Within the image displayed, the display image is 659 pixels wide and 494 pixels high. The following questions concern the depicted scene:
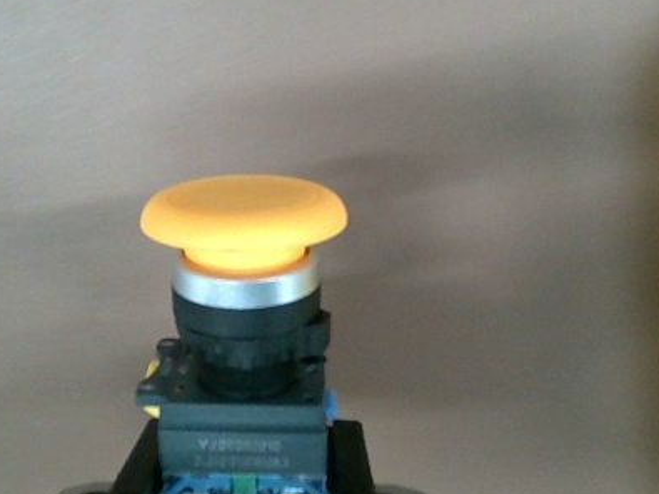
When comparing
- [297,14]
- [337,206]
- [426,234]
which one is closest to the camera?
[337,206]

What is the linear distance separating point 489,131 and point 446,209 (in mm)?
27

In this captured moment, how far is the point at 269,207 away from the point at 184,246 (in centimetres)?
1.7

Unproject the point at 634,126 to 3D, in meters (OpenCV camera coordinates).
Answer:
(0.092, -0.037, 0.196)

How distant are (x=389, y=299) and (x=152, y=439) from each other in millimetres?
93

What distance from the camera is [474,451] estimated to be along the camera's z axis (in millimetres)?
229

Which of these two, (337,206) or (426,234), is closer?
(337,206)

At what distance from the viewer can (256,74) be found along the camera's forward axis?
7.44 inches

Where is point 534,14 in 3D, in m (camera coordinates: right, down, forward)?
(0.059, -0.068, 0.187)

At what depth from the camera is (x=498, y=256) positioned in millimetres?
208

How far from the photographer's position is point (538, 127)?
7.74 inches

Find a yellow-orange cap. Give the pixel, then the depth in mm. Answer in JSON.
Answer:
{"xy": [244, 222], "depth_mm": 116}

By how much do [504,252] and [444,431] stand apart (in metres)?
0.066

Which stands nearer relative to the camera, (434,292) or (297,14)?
(297,14)

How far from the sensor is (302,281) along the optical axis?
121mm

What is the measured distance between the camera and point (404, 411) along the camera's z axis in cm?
22.3

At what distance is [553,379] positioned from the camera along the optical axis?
22.2 centimetres

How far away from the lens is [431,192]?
0.202 metres
